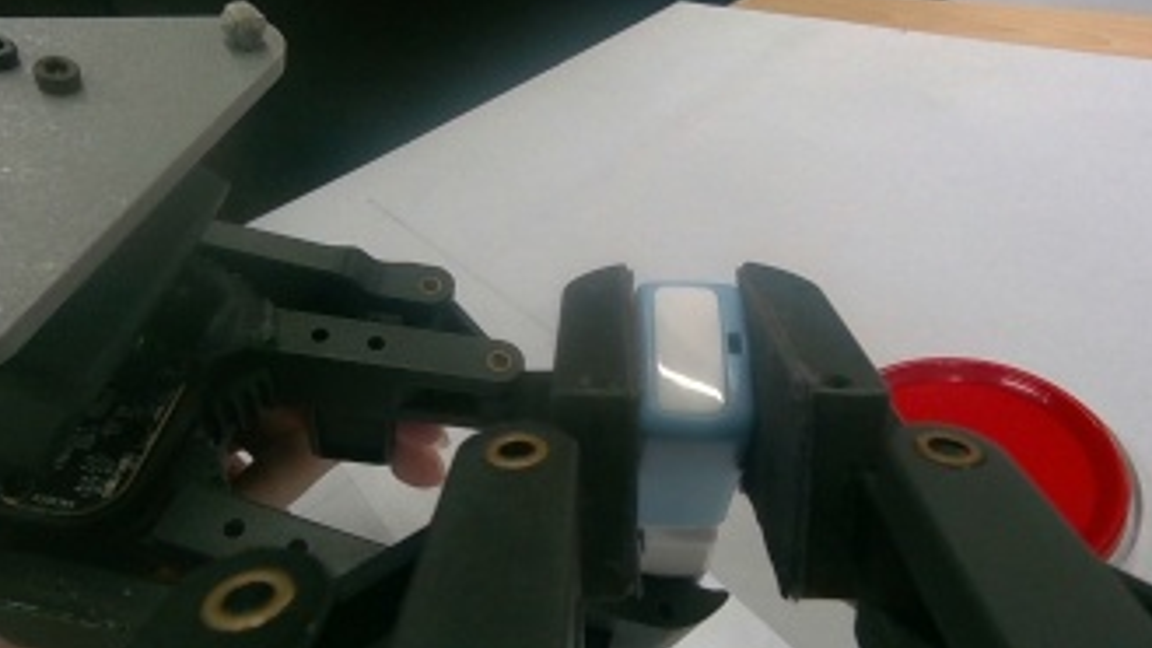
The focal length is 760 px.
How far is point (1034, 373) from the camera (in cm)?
23.0
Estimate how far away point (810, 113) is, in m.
0.393
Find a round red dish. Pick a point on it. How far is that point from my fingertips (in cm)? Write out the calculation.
Where the fingertips would meet: pixel (678, 330), depth ≈ 11.2 cm
Round red dish: pixel (982, 397), depth ≈ 21.1 cm
Forward = object depth − fingertip depth = 21.1 − 11.2 = 9.9 cm
Right of the fingertips ≈ 9.2 cm
Down from the fingertips ≈ 2.4 cm
Straight-line distance = √(forward² + right² + down²) = √(9.9² + 9.2² + 2.4²) = 13.7 cm
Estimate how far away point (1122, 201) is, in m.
0.282
